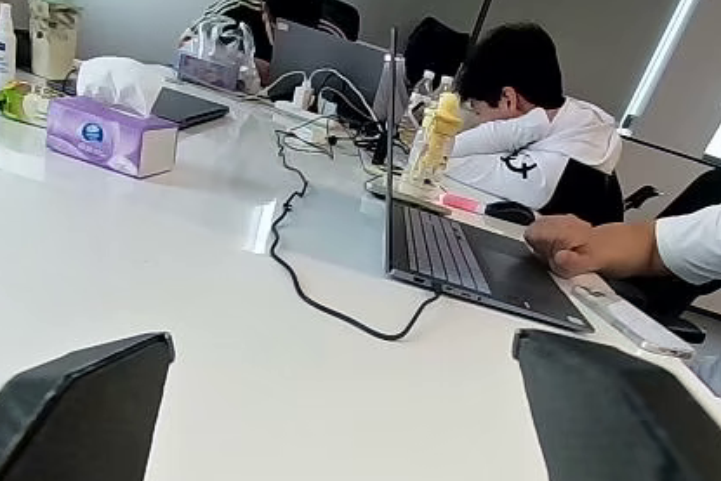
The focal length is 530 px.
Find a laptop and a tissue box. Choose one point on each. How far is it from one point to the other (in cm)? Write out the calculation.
Laptop: at (466, 263), depth ≈ 70.8 cm
Tissue box: at (92, 132), depth ≈ 64.7 cm
Difference across the image ≈ 49.5 cm
Depth difference = 70.8 − 64.7 = 6.1 cm
Straight-line distance = √(difference across the image² + depth difference²) = √(49.5² + 6.1²) = 49.9 cm
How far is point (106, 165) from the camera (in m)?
0.658
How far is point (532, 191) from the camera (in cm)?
131.7
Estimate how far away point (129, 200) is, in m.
0.588
